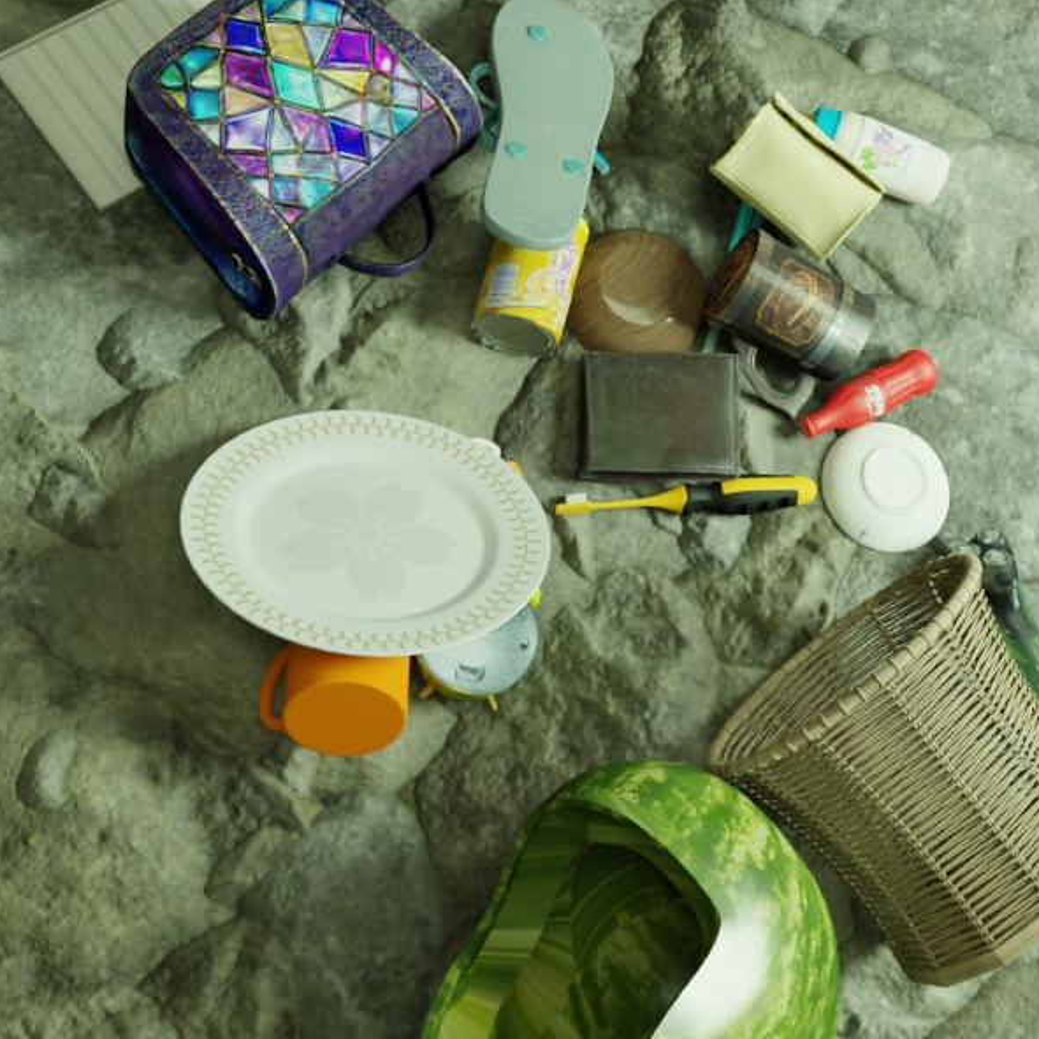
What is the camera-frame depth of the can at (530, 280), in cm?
119.9
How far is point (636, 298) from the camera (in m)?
1.221
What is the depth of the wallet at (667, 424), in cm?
119.5
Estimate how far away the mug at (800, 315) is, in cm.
122.9
